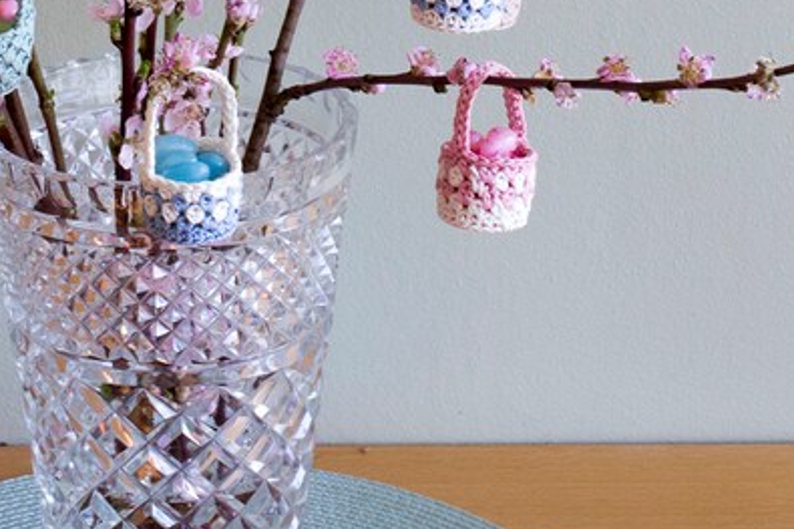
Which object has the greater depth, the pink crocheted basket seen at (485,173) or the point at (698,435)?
Farther: the point at (698,435)
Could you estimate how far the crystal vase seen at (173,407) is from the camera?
136 cm.
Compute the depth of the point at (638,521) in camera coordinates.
153 cm, roughly.
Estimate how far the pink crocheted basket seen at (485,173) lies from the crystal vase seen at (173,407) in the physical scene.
roughly 18 cm
